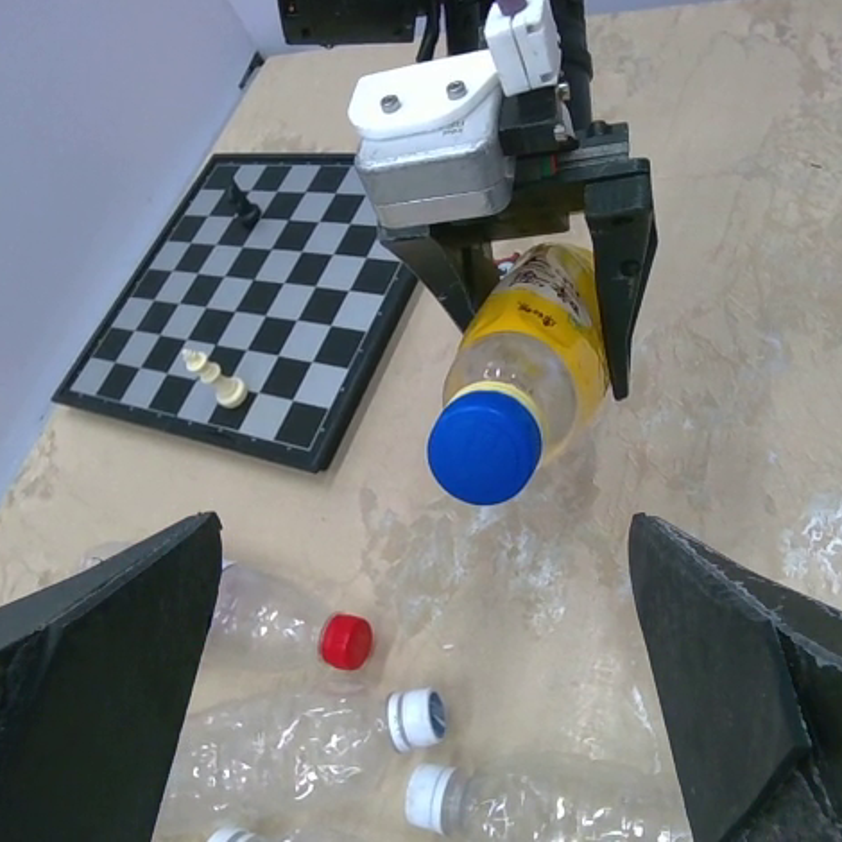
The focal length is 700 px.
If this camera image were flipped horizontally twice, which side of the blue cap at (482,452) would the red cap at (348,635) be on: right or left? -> left
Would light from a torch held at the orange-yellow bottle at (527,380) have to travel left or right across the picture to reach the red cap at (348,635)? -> left
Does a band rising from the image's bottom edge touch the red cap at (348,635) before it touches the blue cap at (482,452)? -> yes
